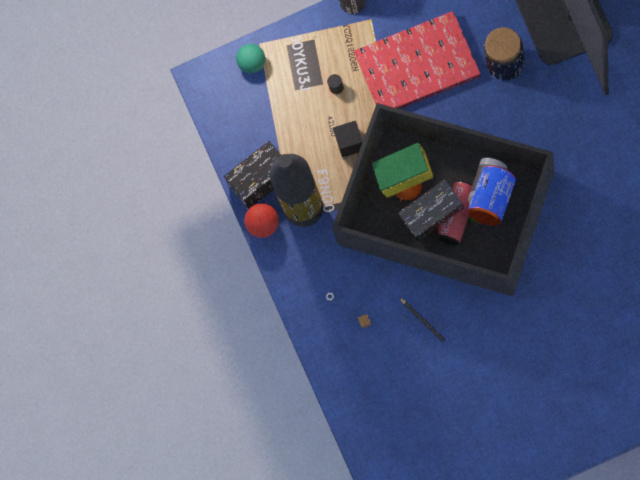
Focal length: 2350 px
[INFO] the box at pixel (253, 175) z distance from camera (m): 5.14
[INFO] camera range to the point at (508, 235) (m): 5.10
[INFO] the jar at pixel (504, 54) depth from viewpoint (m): 5.11
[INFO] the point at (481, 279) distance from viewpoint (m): 5.01
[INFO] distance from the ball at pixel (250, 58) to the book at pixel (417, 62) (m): 0.37
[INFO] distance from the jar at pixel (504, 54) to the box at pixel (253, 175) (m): 0.61
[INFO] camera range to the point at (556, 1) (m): 5.24
